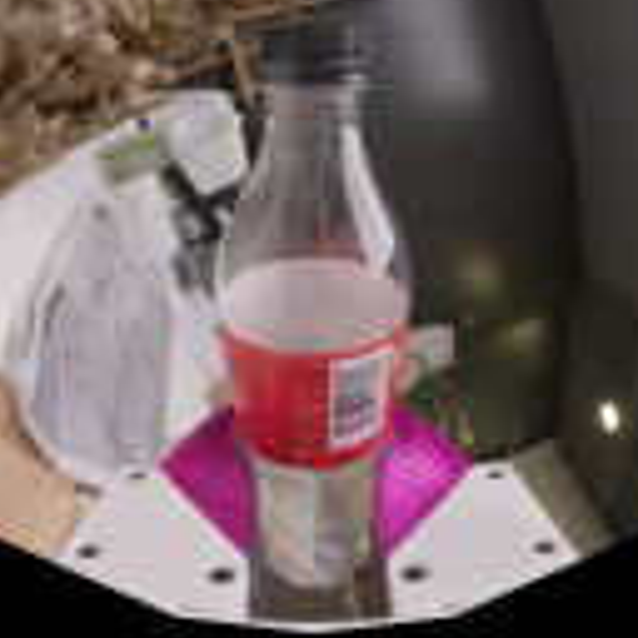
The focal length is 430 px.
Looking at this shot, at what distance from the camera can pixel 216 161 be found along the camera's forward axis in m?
1.48

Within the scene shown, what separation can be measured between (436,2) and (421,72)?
421 millimetres

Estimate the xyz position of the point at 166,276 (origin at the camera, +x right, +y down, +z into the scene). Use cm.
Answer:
(-26.8, -6.8, 73.6)

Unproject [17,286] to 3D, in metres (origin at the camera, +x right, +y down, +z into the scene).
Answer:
(-0.291, -0.017, 0.348)

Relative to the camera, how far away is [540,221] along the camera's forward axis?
250.0 cm

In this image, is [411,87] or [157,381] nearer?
[157,381]

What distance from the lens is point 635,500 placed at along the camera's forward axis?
2461mm

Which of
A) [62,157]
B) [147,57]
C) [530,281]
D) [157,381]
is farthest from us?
[530,281]

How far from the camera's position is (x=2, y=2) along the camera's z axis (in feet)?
0.73

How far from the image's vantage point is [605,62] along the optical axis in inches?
60.83

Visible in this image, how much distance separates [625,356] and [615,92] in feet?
5.67

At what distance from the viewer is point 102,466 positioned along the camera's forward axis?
377 mm

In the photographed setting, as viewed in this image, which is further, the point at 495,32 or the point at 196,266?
the point at 495,32

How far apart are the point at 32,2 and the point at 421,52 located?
2.21 meters

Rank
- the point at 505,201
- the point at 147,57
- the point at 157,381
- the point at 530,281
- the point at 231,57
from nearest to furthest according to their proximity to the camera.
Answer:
1. the point at 147,57
2. the point at 157,381
3. the point at 231,57
4. the point at 505,201
5. the point at 530,281

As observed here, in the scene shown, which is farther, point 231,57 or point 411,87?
point 411,87

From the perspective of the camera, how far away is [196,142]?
568 mm

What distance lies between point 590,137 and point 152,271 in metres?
2.47

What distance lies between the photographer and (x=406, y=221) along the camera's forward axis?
2.41 m

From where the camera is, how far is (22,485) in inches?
11.05

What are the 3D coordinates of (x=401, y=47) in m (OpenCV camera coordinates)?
(0.444, -1.404, 1.936)

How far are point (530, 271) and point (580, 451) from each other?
81.45 inches

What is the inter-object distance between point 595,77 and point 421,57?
99.6 cm
